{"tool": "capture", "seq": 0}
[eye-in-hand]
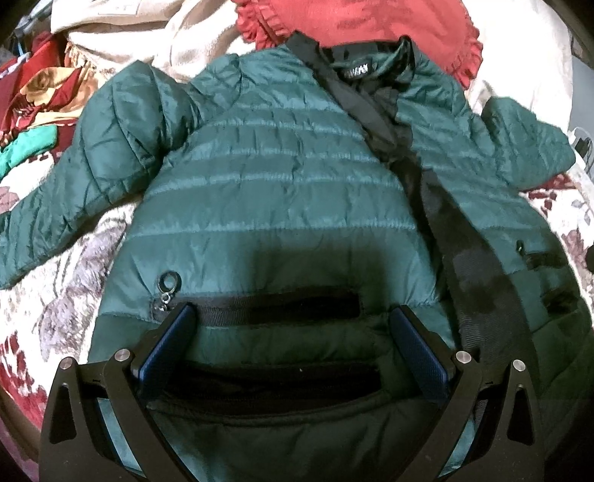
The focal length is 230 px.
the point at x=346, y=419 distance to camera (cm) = 7.2
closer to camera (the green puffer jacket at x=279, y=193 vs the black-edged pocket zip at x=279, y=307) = black-edged pocket zip
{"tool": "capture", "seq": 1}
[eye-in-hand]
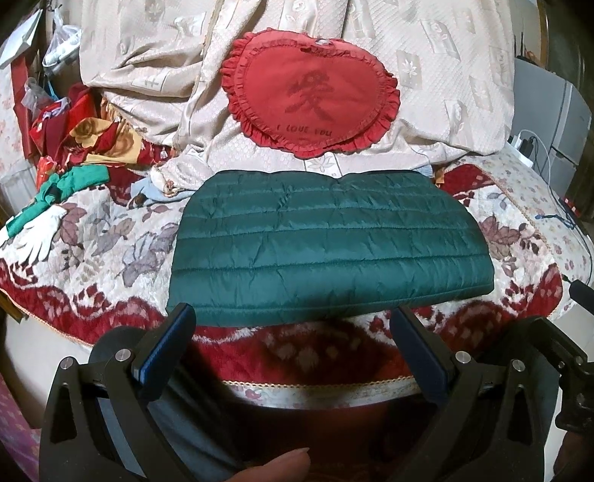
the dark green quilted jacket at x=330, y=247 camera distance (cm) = 25.6
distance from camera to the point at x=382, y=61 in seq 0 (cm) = 23.7
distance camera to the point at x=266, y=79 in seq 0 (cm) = 25.7
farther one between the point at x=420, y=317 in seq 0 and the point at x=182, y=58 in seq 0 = point at x=182, y=58 in seq 0
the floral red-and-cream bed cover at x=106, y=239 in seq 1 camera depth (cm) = 39.8
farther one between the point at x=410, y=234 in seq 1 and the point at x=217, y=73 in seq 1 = point at x=217, y=73 in seq 1
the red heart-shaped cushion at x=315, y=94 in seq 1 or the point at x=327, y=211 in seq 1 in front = point at x=327, y=211 in seq 1
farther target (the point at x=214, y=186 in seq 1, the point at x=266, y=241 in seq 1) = point at x=214, y=186 in seq 1
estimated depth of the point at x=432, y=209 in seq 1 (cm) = 32.6
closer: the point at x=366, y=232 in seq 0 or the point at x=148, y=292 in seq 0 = point at x=148, y=292 in seq 0
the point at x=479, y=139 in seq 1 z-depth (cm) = 54.1
